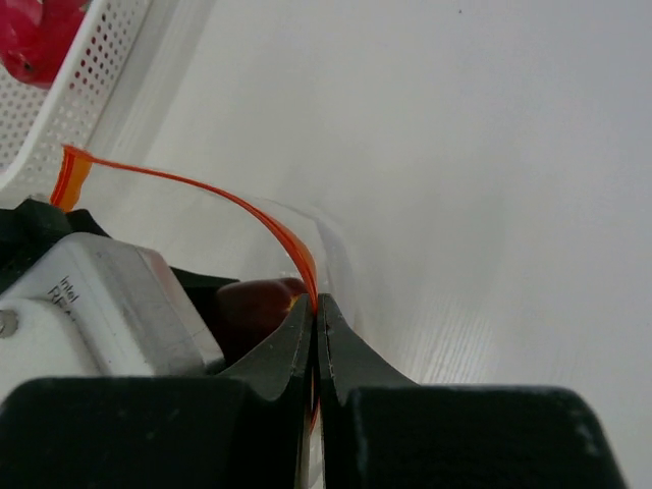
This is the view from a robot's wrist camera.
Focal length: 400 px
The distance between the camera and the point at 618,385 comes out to 35.2 cm.
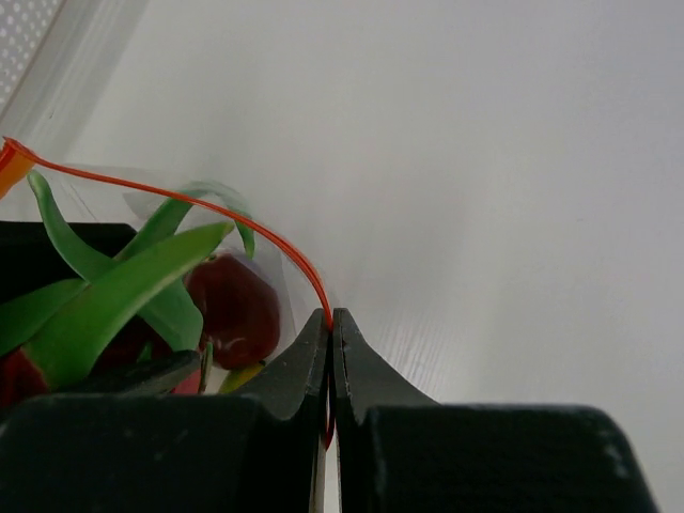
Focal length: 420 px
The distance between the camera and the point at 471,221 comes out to 38.4 cm.
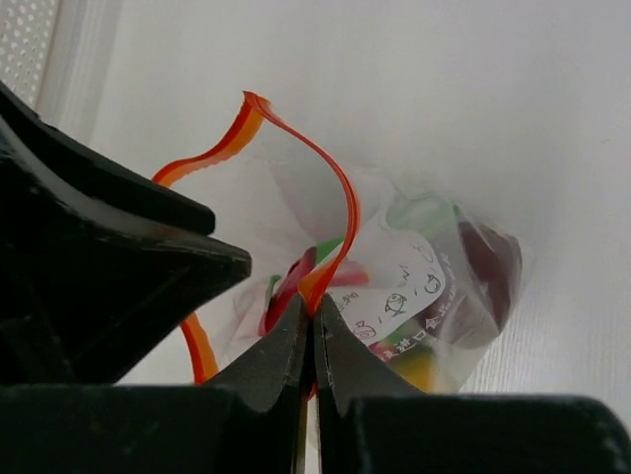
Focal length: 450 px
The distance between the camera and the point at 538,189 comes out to 35.7 cm.
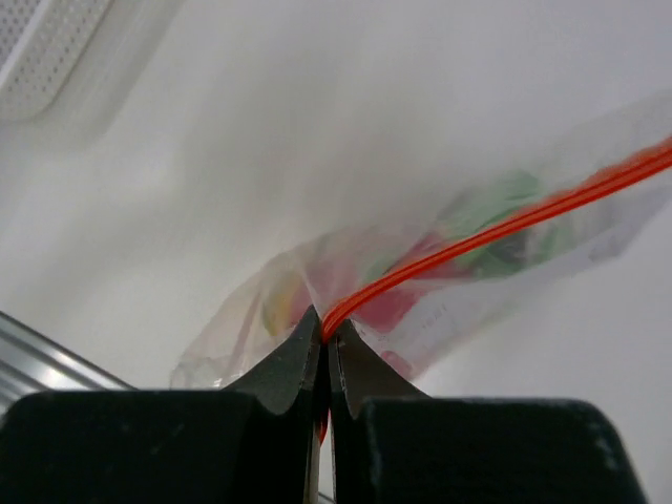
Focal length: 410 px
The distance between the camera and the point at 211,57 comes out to 42.3 cm.
